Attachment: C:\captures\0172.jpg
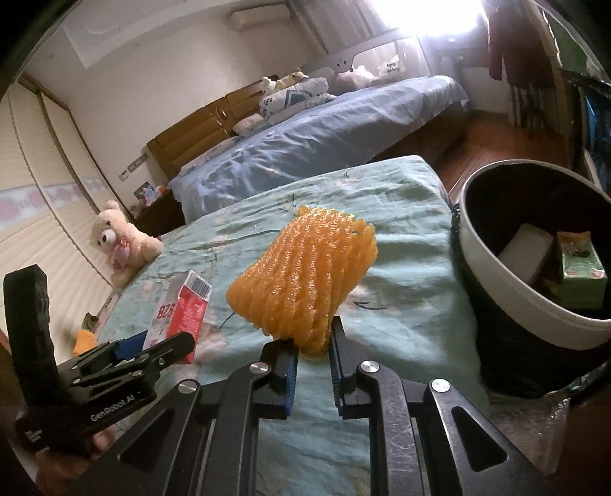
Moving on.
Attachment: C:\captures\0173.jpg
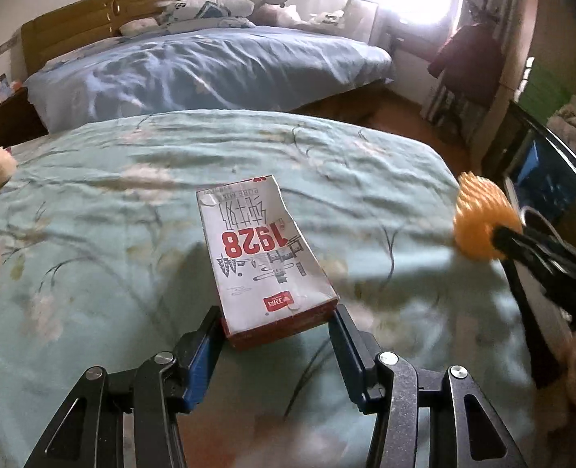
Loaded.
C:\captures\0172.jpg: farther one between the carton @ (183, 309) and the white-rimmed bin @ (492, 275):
the carton
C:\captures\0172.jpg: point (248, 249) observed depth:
32.1 cm
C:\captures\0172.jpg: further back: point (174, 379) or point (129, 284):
point (129, 284)
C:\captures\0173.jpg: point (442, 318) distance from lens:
14.1 cm
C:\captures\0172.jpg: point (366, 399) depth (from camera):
6.7 cm
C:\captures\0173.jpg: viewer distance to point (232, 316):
9.2 cm
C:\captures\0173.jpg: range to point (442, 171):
26.0 cm
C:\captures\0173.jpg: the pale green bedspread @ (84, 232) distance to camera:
14.5 cm
